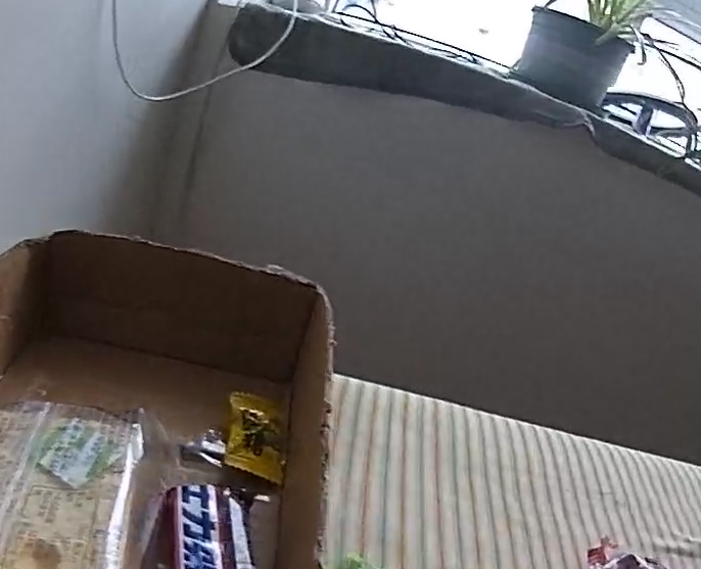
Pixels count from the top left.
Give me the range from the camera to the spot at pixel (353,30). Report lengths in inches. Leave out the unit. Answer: 27.6
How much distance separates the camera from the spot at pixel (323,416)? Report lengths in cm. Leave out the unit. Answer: 23.0
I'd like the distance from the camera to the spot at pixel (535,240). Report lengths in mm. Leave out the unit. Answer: 764
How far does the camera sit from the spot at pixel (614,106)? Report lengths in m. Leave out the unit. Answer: 1.218
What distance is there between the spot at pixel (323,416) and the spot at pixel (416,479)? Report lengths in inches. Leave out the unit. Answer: 4.0
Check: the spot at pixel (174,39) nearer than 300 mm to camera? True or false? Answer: false
